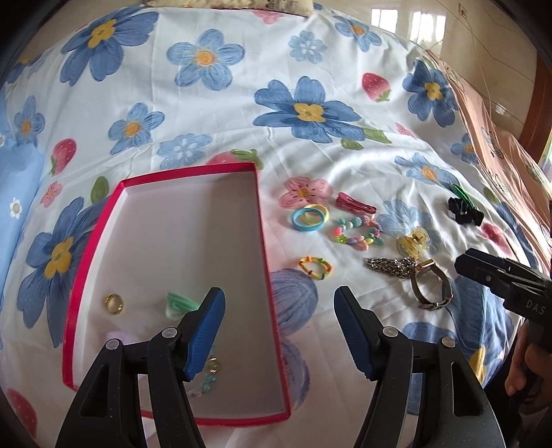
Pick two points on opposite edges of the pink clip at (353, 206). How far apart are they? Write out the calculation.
True size ≈ 5.6 cm
Edges: (336, 198), (373, 215)
Size in the image = √((373 − 336)² + (215 − 198)²) = 41 px
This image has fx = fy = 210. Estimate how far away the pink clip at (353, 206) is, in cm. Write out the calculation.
Depth = focal length × true size ÷ size in the image = 210 × 5.6 ÷ 41 = 28.7 cm
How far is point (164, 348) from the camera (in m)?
0.062
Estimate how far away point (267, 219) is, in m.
0.264
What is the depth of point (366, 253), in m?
0.235
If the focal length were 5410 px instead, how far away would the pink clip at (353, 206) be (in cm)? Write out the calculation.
Depth = focal length × true size ÷ size in the image = 5410 × 5.6 ÷ 41 = 738.9 cm
